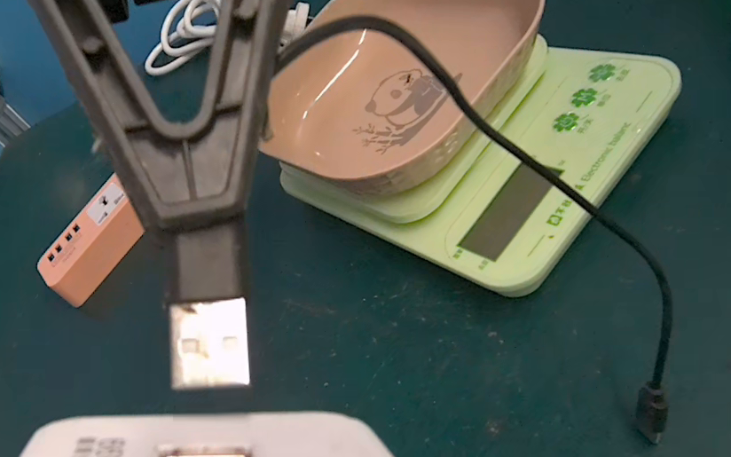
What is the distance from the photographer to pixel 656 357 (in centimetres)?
26.5

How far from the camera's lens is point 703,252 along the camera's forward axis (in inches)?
11.33

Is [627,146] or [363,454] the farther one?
[627,146]

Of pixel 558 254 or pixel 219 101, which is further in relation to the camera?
pixel 558 254

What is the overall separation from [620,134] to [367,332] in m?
0.143

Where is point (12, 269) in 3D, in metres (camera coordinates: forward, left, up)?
(0.508, 0.337, -0.038)

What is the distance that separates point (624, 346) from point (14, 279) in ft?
1.568

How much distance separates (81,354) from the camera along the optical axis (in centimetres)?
40.1

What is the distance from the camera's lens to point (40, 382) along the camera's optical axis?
0.402m

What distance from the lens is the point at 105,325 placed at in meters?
0.408

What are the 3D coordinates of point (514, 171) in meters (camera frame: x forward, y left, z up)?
(0.320, -0.066, 0.025)

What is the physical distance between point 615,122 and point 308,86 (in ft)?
0.523

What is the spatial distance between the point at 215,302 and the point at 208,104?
0.094 ft

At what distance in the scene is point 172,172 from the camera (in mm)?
88

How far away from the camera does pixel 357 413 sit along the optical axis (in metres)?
0.298

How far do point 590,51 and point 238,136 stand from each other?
0.322 meters

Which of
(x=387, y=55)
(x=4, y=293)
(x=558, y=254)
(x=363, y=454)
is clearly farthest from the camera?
(x=4, y=293)

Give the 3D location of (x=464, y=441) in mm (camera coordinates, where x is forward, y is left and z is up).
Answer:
(274, -38, -86)

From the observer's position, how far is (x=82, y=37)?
8.9cm

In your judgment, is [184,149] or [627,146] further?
[627,146]

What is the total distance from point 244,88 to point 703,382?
9.03 inches

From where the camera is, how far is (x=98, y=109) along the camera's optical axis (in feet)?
0.289

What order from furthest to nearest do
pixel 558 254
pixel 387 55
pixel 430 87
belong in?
1. pixel 387 55
2. pixel 430 87
3. pixel 558 254
